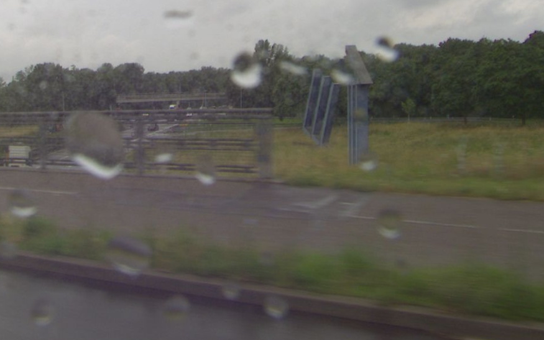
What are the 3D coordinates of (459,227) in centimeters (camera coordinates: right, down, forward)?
(186, 54, 692)

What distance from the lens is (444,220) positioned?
288 inches

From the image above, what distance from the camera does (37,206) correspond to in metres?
7.23

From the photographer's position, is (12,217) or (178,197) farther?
(178,197)

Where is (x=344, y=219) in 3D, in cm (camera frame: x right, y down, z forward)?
(76, 52, 720)

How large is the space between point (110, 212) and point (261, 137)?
298cm

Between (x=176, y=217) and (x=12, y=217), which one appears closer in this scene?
(x=12, y=217)

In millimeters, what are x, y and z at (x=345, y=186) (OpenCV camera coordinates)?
(985, 213, 9051)

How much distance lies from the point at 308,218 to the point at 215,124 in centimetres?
318

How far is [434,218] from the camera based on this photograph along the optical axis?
24.2ft

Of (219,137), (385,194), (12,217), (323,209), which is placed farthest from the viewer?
(219,137)

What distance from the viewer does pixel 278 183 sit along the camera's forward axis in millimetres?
9175

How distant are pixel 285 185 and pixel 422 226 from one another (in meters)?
2.60

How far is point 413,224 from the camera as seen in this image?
7055mm

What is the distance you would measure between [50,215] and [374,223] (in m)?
3.60

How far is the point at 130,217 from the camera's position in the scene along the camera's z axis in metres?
7.06

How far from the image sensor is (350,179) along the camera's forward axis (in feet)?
30.7

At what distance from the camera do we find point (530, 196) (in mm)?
8456

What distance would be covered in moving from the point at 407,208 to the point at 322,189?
1.33m

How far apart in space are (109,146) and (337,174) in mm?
3906

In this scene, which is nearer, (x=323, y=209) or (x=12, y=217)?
(x=12, y=217)

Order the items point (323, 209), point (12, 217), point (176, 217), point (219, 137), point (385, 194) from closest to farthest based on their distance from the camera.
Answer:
point (12, 217), point (176, 217), point (323, 209), point (385, 194), point (219, 137)

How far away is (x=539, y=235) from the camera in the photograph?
6.69 meters
